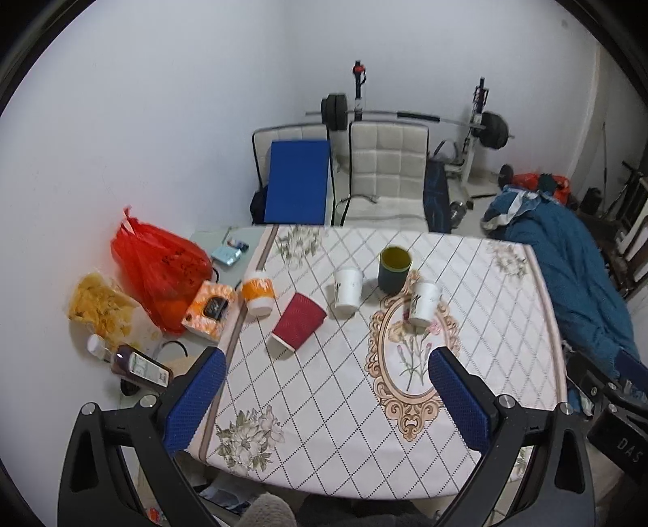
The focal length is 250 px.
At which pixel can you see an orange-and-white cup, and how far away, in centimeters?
[258, 292], 53.1 centimeters

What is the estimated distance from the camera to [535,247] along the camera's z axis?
3.613 ft

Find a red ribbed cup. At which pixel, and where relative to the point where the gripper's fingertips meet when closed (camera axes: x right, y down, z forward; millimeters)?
[299,320], offset (-53, 58, 352)

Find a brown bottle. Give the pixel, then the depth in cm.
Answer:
(142, 365), 37.8 cm

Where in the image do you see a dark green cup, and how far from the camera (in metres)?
(394, 270), 0.489 metres

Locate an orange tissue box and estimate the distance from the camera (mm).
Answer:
[209,310], 523 mm

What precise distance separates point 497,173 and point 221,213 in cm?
258.2

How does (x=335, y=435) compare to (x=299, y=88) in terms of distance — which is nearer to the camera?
(x=335, y=435)

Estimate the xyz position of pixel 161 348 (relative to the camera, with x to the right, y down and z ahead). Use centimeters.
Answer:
(-42.9, 19.5, 52.4)

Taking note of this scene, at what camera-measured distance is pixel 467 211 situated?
5.823 feet

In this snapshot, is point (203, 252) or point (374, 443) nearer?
point (374, 443)

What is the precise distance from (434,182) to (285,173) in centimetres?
123.8

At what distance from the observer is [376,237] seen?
2.239 ft

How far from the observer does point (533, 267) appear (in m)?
0.57

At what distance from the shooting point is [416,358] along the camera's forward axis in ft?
1.54

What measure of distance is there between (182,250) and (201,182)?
37.7 cm

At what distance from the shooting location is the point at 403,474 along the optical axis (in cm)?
32.9

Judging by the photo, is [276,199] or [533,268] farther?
[276,199]

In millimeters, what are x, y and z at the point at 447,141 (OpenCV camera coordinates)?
(1120, -1218, 1849)

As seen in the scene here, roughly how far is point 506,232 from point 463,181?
80.1cm

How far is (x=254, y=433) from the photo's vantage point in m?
0.40

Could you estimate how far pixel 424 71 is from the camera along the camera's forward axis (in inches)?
53.46

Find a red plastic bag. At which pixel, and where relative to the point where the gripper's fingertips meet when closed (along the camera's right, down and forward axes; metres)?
(162,268), offset (-0.385, -0.048, 0.364)
